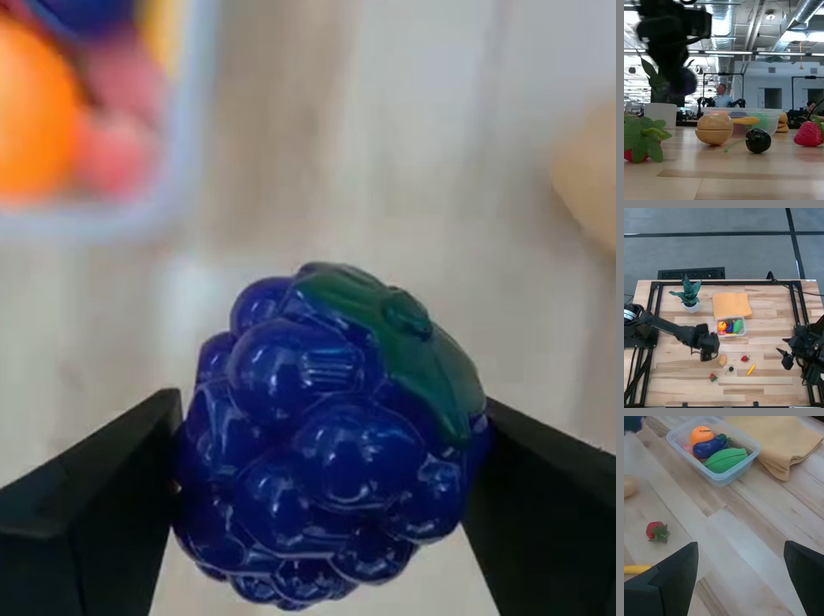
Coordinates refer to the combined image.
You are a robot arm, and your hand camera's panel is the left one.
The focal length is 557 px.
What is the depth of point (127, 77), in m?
0.159
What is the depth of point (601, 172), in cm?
14.1
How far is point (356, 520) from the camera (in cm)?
7.9
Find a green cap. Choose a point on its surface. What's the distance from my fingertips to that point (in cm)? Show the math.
Where the fingertips would meet: pixel (307, 411), depth ≈ 11.0 cm
Green cap: pixel (401, 325), depth ≈ 8.6 cm
Ahead = object depth - fingertip depth = 8.6 - 11.0 = -2.4 cm
Right of the fingertips ≈ 1.2 cm
Down from the fingertips ≈ -1.7 cm
Straight-line distance = √(ahead² + right² + down²) = √((-2.4)² + 1.2² + (-1.7)²) = 3.2 cm
